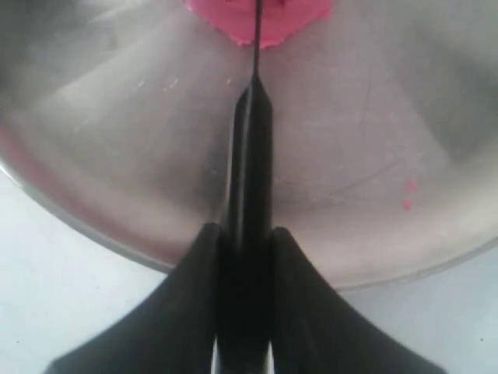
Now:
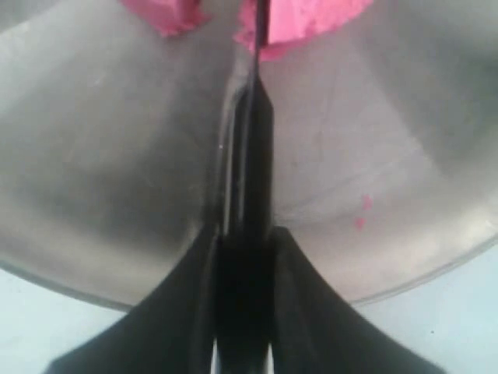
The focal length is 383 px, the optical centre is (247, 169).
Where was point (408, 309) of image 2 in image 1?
[461, 315]
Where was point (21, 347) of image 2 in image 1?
hidden
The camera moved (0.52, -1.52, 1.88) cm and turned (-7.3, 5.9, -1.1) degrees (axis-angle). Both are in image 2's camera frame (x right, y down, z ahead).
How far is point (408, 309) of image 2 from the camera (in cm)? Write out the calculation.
Same point in image 1: (461, 315)
Lens distortion: small
Corrected for the turn = (461, 315) rotated by (7.3, -5.9, 1.1) degrees = (403, 259)
Disparity in y = 259 - 309 = -50 px
Pixels from centre = 259 - 169 = 90 px
Depth = (focal length · move down - pixels from centre · move ahead) / disparity = (383 · (-1.52) - 90 · 1.88) / (-50) = (-582.16 - 169.2) / (-50) = -751.36 / (-50) = 15.0 cm
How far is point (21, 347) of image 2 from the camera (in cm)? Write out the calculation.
Same point in image 1: hidden, so can't triangulate
Depth by eye ≈ 13.6 cm
